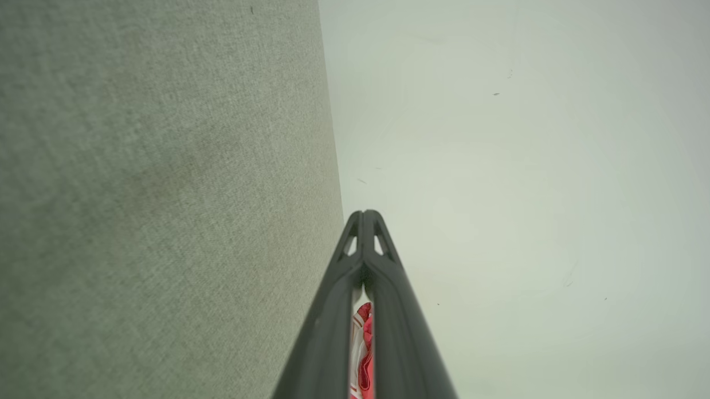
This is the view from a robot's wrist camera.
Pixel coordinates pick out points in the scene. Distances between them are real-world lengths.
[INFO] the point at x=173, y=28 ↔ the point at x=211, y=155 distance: 59 mm
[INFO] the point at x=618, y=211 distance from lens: 419 mm
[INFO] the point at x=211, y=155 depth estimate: 149 mm
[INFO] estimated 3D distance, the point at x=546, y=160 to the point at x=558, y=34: 169 mm
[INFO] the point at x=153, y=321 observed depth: 119 mm
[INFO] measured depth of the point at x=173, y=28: 116 mm
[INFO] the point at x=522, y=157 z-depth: 404 mm
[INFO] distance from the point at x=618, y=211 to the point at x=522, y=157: 194 mm
